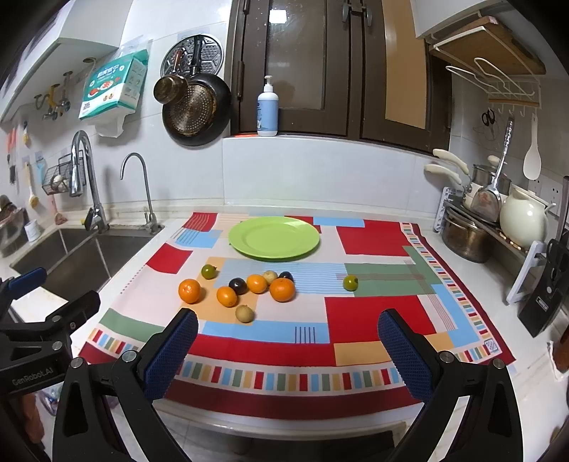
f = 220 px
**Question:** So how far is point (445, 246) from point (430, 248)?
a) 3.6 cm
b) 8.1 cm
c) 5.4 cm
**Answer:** b

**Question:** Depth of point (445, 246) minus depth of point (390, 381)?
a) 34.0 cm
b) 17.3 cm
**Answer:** a

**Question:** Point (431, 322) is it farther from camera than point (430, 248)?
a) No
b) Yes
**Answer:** a

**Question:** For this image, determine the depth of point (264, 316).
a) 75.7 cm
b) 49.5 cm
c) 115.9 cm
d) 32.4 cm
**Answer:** d

